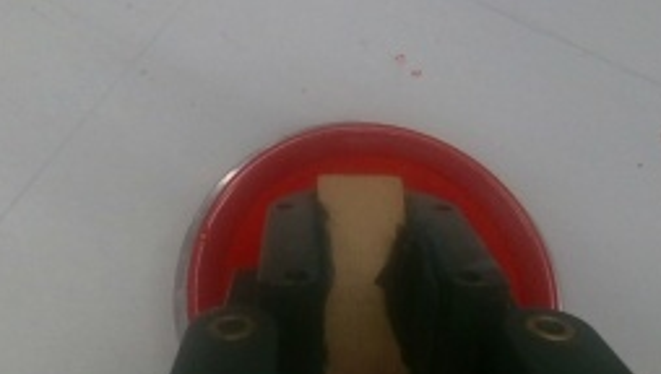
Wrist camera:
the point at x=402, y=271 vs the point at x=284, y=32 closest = The point at x=402, y=271.
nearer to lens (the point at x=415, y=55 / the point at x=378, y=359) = The point at x=378, y=359.
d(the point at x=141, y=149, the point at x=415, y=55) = 0.078 m.
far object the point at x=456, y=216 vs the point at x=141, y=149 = The point at x=141, y=149.
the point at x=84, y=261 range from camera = 0.124 m.
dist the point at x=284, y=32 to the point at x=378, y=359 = 0.103 m.
